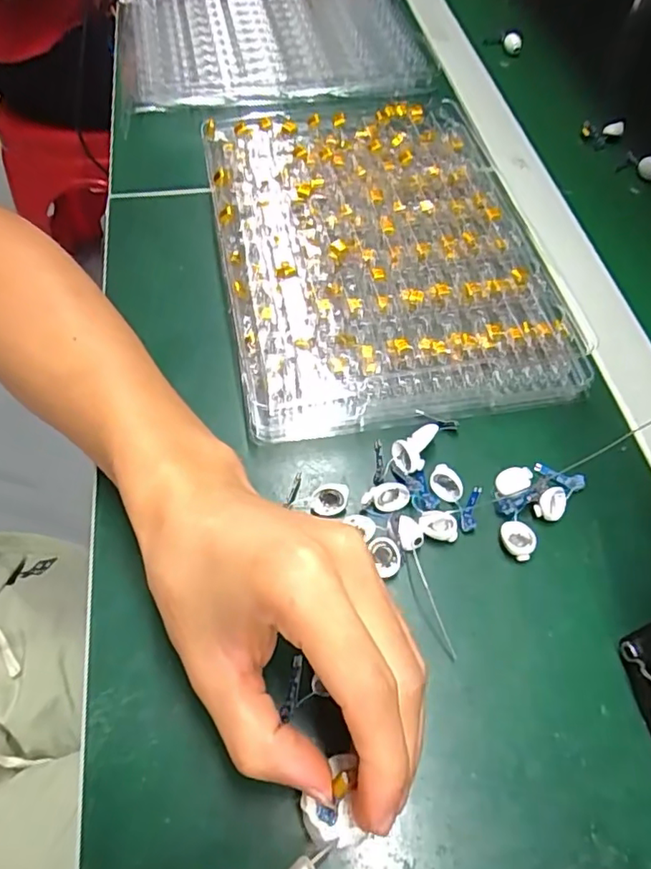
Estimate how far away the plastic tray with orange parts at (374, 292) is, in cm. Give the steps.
Edges: (242, 393), (585, 344)
Physical size ≈ 22.7 cm
Size in the image = √((585 − 242)² + (393 − 344)²) = 346 px
Focal length ≈ 580 px
Distance = focal length × physical size ÷ size in the image = 580 × 22.7 ÷ 346 = 38.1 cm
